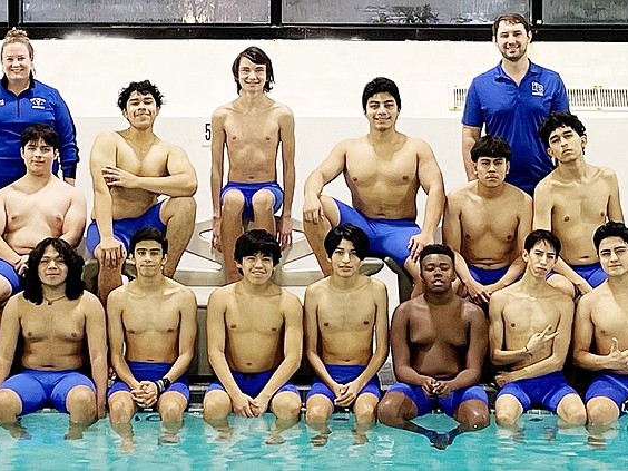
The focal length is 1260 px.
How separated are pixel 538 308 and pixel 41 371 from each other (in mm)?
2410

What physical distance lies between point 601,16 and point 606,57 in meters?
0.33

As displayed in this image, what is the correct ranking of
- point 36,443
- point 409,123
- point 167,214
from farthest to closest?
point 409,123
point 167,214
point 36,443

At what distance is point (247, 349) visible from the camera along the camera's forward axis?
610 cm

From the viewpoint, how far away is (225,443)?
17.9 ft

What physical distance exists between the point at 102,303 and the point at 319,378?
1.17m

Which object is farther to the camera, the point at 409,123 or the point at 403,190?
the point at 409,123

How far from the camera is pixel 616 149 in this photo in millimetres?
9225

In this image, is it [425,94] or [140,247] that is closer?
[140,247]

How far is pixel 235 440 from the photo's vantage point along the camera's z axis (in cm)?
552

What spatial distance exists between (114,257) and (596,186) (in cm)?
250

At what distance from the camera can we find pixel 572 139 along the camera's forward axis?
6486 mm

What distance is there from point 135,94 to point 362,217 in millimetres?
1356

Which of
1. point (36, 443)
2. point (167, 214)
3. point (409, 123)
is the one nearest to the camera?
point (36, 443)

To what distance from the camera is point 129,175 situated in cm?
652

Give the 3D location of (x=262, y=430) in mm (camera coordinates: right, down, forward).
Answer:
(-234, 881, 5695)

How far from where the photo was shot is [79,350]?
6.09 meters

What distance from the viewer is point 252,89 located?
6.73 meters

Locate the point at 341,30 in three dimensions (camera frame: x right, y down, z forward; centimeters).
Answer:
(20, -152, 937)

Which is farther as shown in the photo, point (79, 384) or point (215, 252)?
point (215, 252)

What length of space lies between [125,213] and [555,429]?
246 centimetres

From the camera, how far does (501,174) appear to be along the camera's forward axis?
642cm

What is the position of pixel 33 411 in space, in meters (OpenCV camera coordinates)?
(-1.31, 0.83, 5.86)
